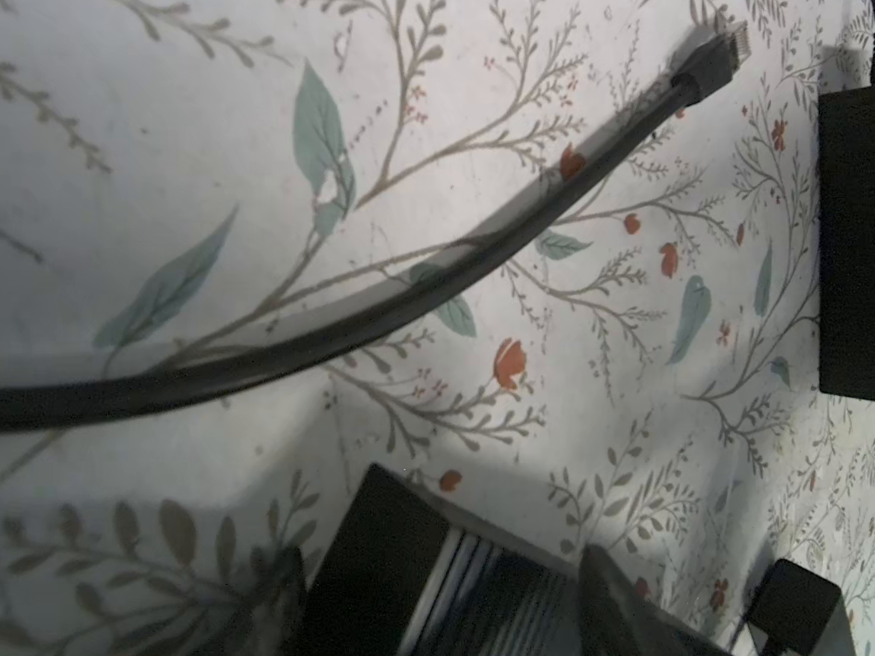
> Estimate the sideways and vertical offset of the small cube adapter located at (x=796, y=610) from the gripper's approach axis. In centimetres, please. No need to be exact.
Move 16 cm to the right and 13 cm down.
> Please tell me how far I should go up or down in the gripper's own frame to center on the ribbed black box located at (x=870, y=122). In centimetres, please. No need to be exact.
The TCP, moving up or down in gripper coordinates to center on the ribbed black box located at (x=870, y=122), needs to go 5 cm up.
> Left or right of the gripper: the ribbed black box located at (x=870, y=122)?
My answer: right.
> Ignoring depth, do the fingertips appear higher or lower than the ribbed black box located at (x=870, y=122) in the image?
The fingertips are lower in the image.
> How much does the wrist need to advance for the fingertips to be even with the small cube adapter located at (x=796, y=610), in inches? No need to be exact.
About 3 in.
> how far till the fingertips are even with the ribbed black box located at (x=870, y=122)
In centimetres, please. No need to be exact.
About 17 cm, forward only.
